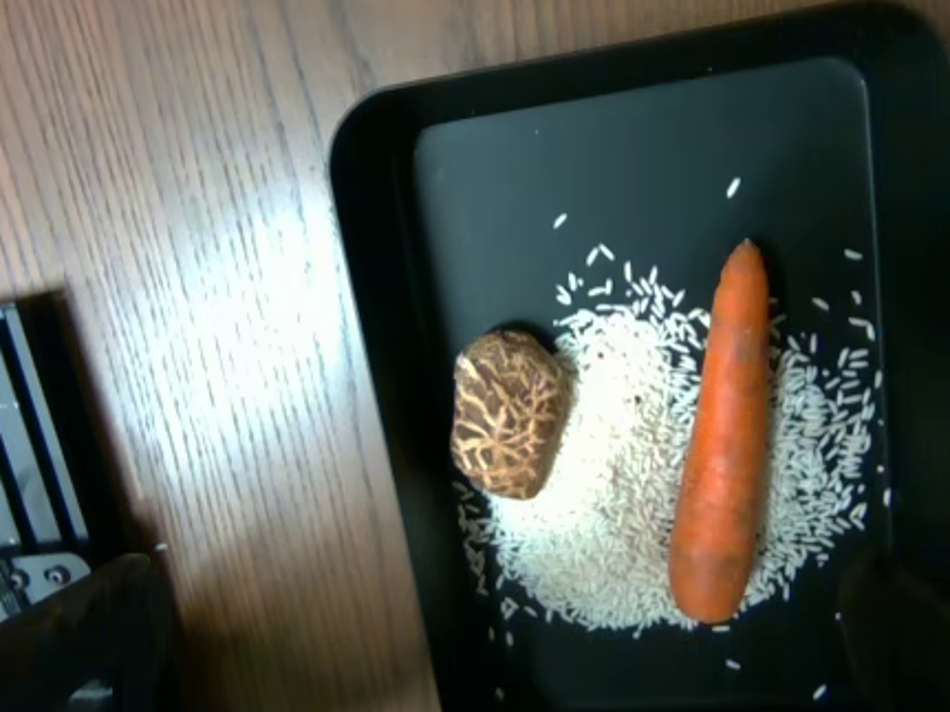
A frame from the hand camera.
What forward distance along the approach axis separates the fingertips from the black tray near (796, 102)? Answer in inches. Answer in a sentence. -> The along-axis distance from the fingertips to the black tray works out to 7.0 inches.
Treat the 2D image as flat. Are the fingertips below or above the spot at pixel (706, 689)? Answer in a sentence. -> In the 2D image, the fingertips are above the spot at pixel (706, 689).
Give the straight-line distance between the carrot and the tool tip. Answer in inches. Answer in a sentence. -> Right now, the carrot is 6.8 inches from the gripper tips.
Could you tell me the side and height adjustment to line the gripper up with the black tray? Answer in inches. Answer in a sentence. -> The gripper is lined up with the black tray once it moves 3.8 inches to the right and 1.5 inches up.
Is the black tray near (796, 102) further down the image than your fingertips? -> No.
